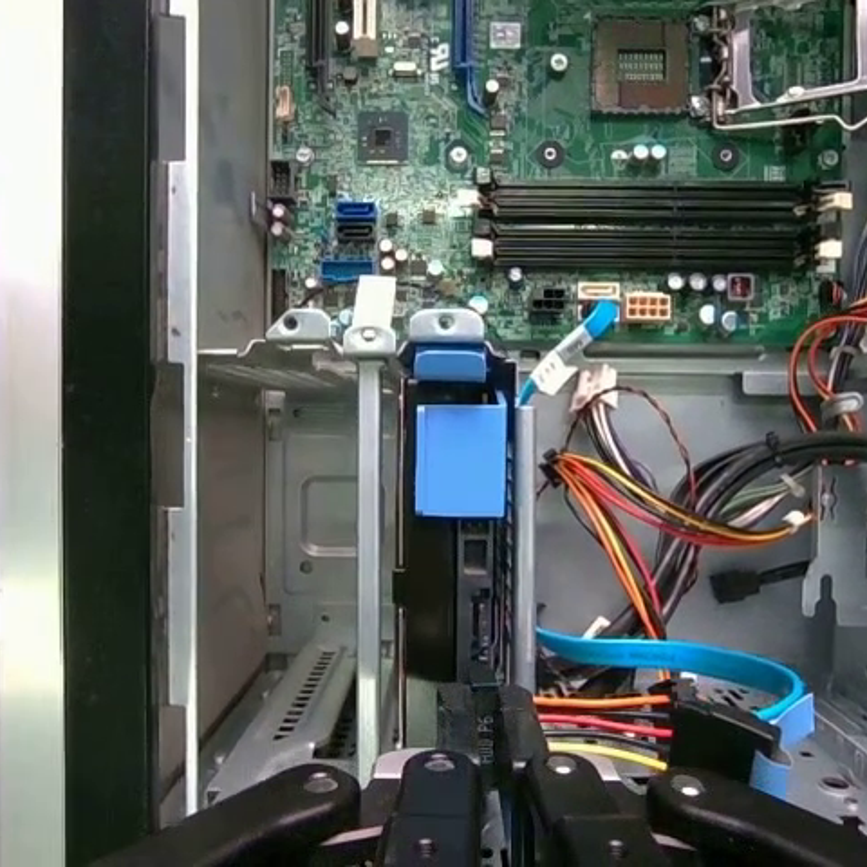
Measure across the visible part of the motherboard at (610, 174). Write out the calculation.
Actual span ≈ 24.2 cm
Endpoints: (271, 174), (842, 174)
Span in the image = 842 − 271 = 571 px
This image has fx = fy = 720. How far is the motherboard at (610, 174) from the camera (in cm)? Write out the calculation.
Depth = focal length × actual span / span in the image = 720 × 24.2 / 571 = 30.5 cm
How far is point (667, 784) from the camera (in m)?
0.105
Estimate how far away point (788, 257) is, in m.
0.296
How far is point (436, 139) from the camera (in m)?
0.303
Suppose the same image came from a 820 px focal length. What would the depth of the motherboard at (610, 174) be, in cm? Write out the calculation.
Depth = focal length × actual span / span in the image = 820 × 24.2 / 571 = 34.8 cm
